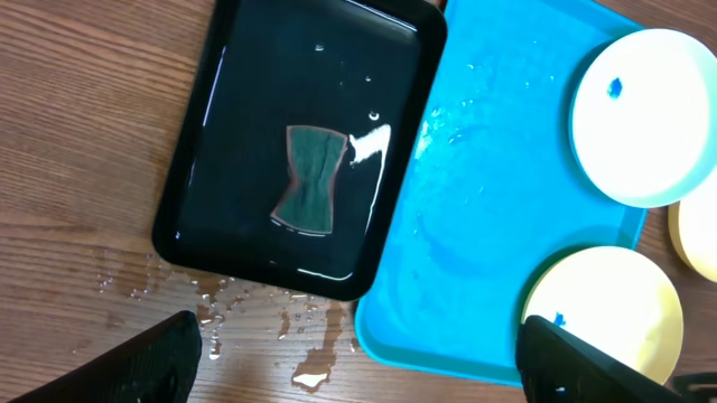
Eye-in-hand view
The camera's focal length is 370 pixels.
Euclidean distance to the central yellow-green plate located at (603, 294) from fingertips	0.429m
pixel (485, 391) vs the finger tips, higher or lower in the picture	lower
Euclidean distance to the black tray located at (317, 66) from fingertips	0.284m
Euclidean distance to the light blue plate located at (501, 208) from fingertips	0.330m
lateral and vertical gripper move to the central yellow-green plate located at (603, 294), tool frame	right 0.279m and down 0.205m
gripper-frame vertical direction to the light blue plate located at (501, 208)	down
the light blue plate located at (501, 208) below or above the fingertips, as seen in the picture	above
